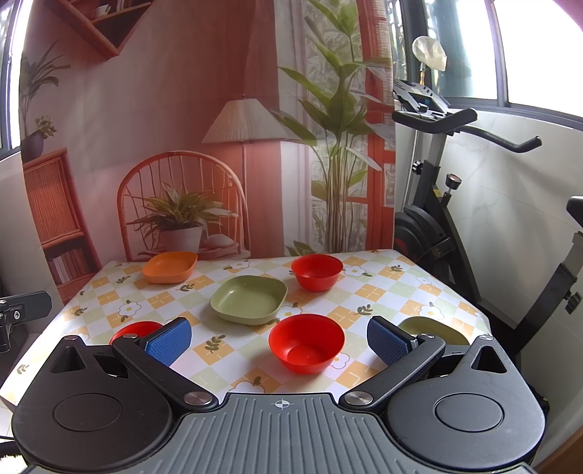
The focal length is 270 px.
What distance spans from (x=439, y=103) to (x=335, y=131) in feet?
1.52

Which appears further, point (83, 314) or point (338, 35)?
point (338, 35)

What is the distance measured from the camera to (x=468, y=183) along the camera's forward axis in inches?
35.92

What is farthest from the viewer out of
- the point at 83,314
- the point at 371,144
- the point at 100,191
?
the point at 371,144

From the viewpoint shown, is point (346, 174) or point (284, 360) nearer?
point (284, 360)

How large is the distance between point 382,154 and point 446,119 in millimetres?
353

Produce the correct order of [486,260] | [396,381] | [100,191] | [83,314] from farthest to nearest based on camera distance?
[486,260] → [100,191] → [83,314] → [396,381]

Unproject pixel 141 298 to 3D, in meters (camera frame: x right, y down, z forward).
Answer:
(-0.337, 0.109, 0.605)

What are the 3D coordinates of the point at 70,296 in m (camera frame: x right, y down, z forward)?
(-0.787, 0.159, 0.798)

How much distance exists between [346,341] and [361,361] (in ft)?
0.17

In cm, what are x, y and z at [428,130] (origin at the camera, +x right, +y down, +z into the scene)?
(35.9, -29.5, 53.1)

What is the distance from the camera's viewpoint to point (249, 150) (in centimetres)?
75.2

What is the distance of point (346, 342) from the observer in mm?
456

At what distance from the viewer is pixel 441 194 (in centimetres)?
80.6

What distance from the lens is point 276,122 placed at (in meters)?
0.73

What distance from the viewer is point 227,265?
2.445 ft

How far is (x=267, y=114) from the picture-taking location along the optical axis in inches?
27.93

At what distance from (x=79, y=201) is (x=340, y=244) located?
2.937ft

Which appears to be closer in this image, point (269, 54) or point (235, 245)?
point (269, 54)

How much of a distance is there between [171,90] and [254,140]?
28.8 centimetres

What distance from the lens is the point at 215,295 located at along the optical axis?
55.7 centimetres

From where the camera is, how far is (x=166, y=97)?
24.58 inches

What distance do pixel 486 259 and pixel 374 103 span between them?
75.0 centimetres
